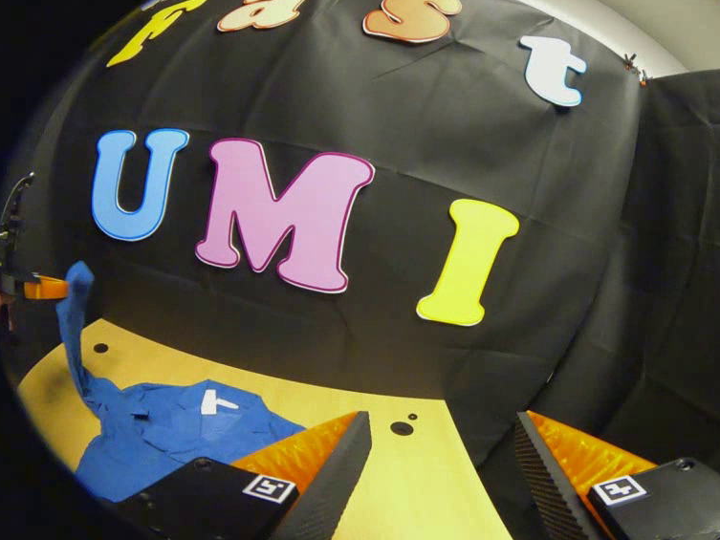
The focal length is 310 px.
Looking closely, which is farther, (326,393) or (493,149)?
(326,393)

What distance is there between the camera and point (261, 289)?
2.203ft

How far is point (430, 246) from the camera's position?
64.5cm

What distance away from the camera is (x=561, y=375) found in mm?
735

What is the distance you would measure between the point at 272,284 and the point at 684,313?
0.969 m

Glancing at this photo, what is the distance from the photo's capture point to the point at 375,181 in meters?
0.604

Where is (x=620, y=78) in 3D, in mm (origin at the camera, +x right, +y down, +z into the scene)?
(776, -760, 543)

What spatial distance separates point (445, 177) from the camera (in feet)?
2.010

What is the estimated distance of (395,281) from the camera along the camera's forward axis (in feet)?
2.187

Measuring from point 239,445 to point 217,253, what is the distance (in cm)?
44.4

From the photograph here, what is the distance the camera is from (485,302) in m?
0.695

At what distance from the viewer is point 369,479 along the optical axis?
0.470 metres

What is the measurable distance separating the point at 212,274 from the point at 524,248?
0.743 meters

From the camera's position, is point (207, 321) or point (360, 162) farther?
point (207, 321)

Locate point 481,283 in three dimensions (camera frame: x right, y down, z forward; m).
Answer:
(0.280, 0.035, 0.672)

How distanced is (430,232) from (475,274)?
156 mm

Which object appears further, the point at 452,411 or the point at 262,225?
the point at 452,411

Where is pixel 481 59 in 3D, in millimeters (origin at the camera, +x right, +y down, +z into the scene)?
(250, -604, 554)

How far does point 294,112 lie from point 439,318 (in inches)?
24.34

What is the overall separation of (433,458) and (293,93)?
37.14 inches

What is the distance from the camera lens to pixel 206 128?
0.557 meters
